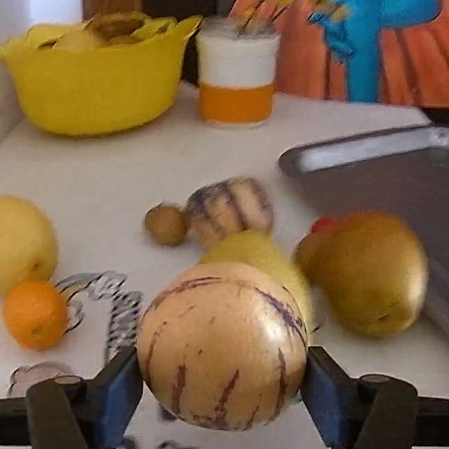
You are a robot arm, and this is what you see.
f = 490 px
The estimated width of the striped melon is 47 mm.
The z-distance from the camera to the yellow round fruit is 231 mm.
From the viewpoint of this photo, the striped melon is 122 mm away.
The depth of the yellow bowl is 401 mm.
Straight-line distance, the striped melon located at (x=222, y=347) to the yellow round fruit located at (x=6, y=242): 156 mm.
